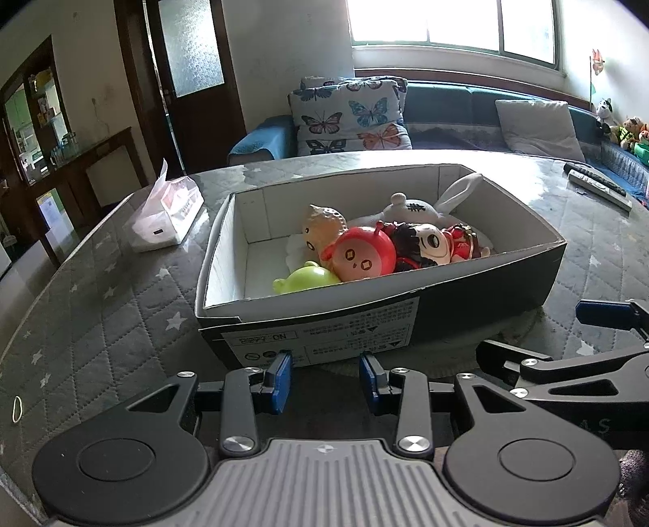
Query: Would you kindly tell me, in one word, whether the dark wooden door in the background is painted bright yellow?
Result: No
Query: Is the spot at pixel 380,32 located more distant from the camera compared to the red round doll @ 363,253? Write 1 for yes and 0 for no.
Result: 1
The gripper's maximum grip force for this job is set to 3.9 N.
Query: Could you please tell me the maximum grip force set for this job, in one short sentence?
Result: The maximum grip force is set to 3.9 N.
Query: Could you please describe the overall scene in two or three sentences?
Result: An open box holding several small, colourful toys sits on a table with a grey quilted cover, and the black gripper is visible in the foreground. A pack of tissues and what look like remote controls are also on the table. Behind it are a blue sofa with cushions, a dark wooden door and a bright window.
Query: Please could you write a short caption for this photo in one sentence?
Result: A robotic gripper faces an open box of colourful little toys on a quilted tabletop.
